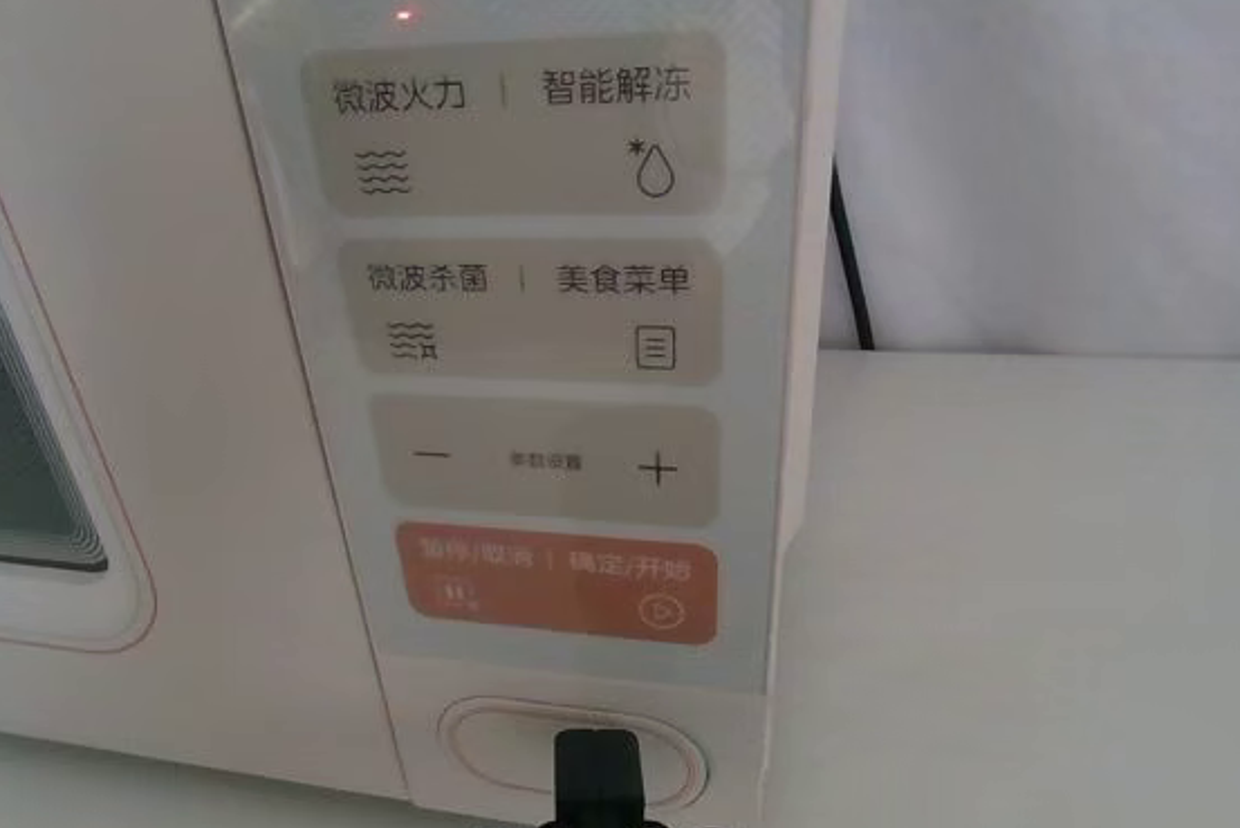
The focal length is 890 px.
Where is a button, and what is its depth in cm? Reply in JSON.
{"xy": [519, 456], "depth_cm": 14.4}
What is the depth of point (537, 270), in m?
0.13
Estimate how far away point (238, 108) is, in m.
0.12
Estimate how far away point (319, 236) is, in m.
0.13
